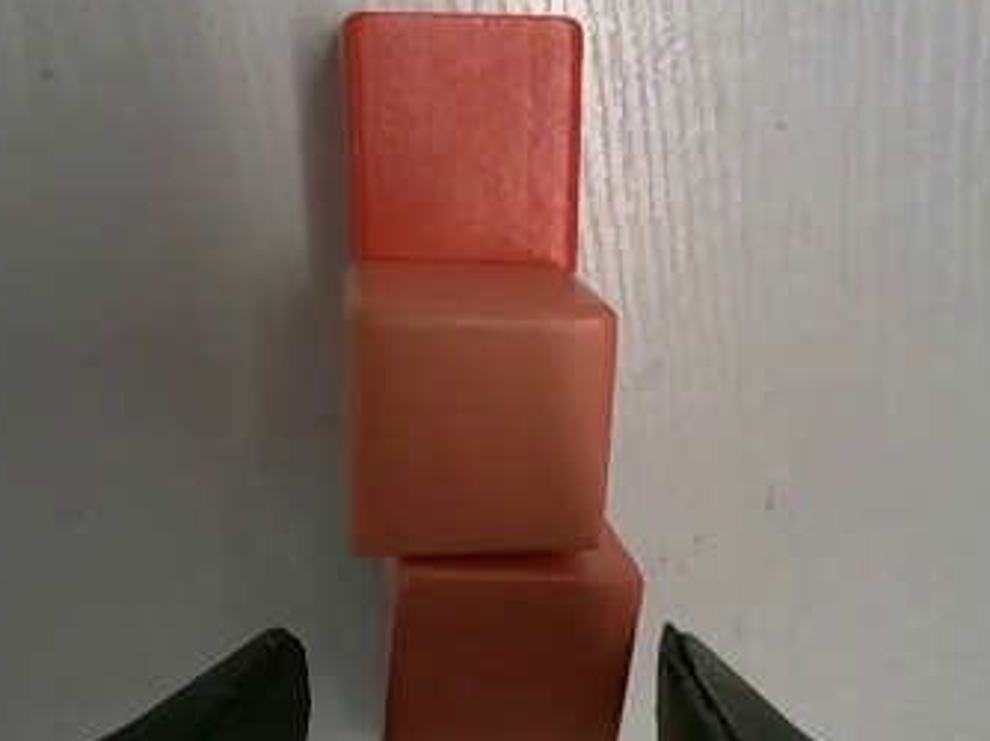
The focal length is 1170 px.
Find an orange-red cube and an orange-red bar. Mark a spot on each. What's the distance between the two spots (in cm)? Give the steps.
Orange-red cube: at (511, 659), depth ≈ 14.0 cm
Orange-red bar: at (463, 96), depth ≈ 14.5 cm
Offset across the image ≈ 7.0 cm
Depth offset = 14.5 − 14.0 = 0.5 cm
Distance = √(offset across the image² + depth offset²) = √(7.0² + 0.5²) = 7.0 cm
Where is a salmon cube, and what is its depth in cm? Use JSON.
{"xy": [478, 407], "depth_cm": 12.9}
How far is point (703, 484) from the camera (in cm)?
20.4
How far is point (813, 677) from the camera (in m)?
0.223
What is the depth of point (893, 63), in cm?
18.2
